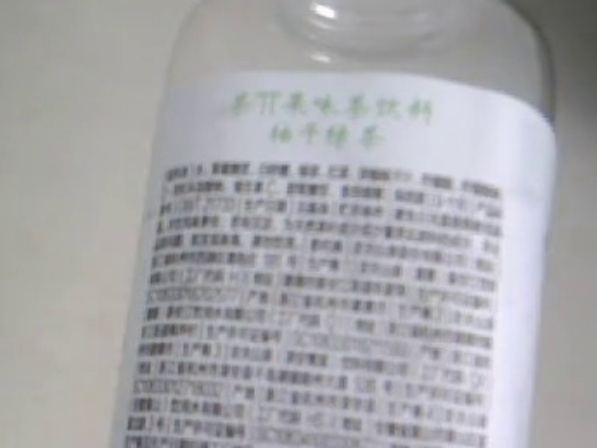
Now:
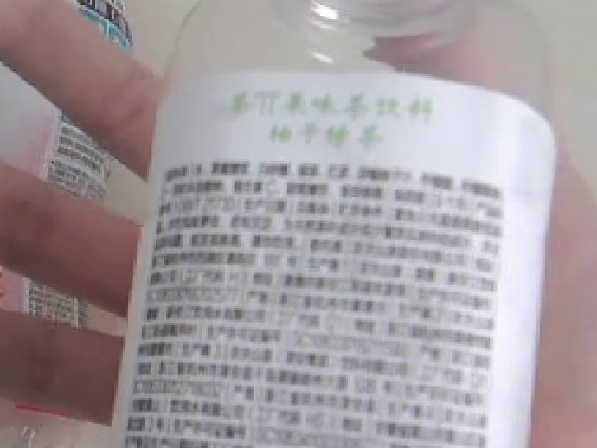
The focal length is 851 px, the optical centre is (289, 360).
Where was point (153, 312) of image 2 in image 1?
moved
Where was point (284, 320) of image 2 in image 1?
moved
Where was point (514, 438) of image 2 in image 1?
moved
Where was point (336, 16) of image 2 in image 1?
moved
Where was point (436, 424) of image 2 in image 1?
moved
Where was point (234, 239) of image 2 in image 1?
moved
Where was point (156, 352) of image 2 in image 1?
moved
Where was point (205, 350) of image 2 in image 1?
moved
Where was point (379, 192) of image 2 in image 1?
moved
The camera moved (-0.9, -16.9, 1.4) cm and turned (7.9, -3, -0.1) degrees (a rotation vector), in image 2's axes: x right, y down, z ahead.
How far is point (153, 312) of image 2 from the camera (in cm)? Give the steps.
Match in image 1: it moved, so can't triangulate
Depth by eye ~ 10.9 cm
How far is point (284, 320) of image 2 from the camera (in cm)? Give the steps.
Match in image 1: it moved, so can't triangulate
Depth by eye ~ 10.3 cm
